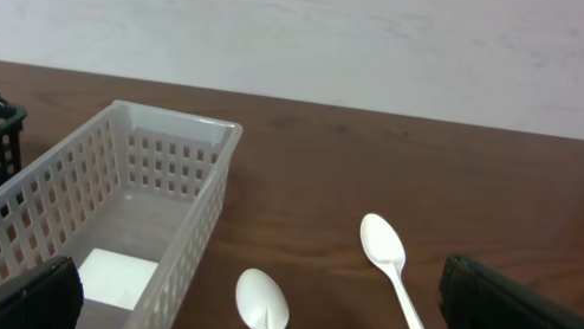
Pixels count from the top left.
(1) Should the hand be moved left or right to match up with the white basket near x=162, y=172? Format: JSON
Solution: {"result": "left"}
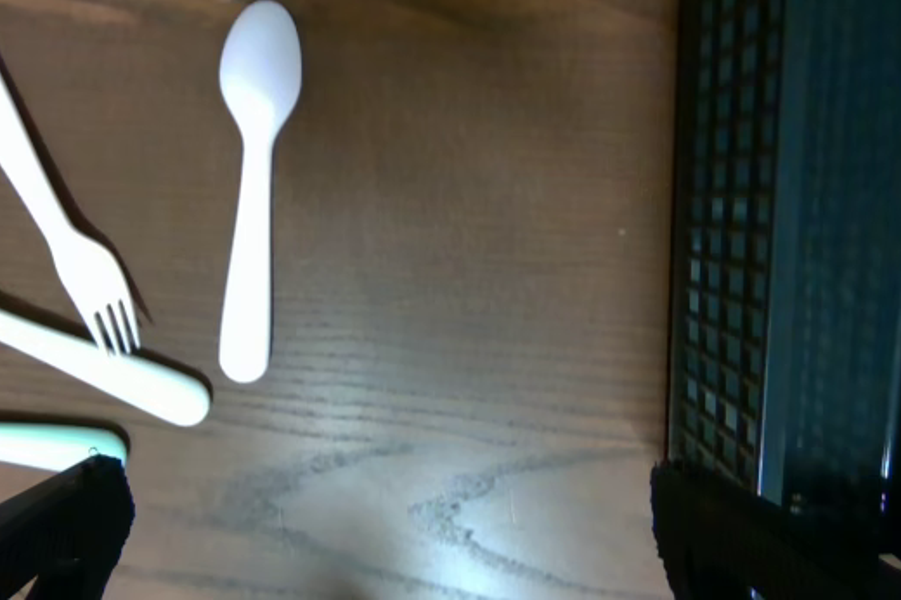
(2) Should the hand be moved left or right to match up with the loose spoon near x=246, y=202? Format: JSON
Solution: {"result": "left"}
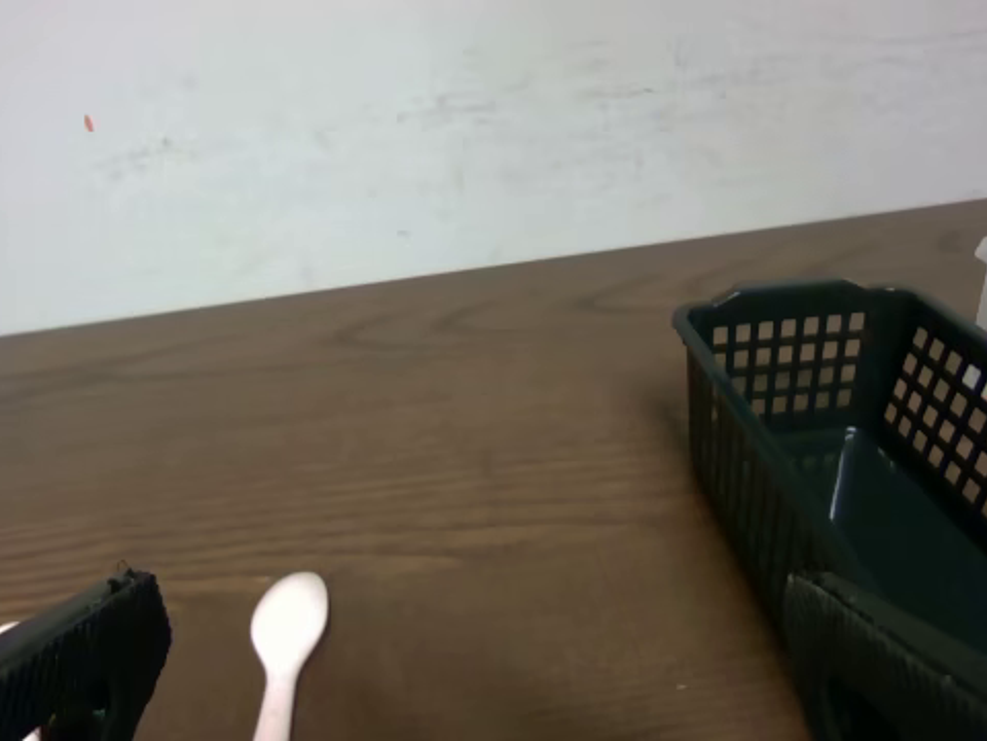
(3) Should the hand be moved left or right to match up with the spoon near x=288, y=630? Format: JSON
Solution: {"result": "left"}
